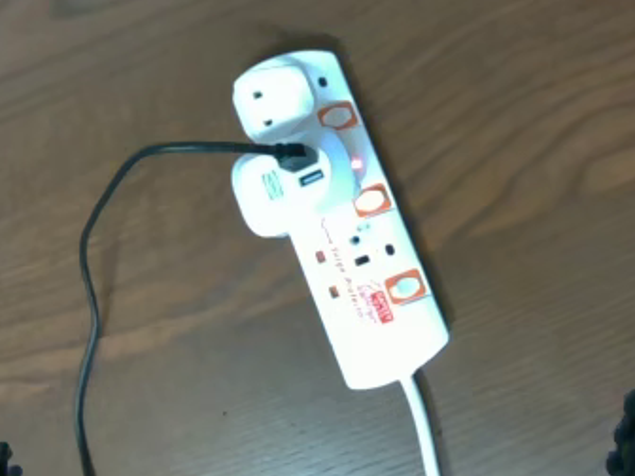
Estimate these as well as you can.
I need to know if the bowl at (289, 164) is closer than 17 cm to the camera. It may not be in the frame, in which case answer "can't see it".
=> can't see it
Is a socket visible?
=> yep
Tell me the distance from the camera to the spot at pixel (150, 121). Measure in cm. Digits only.
=> 42.0
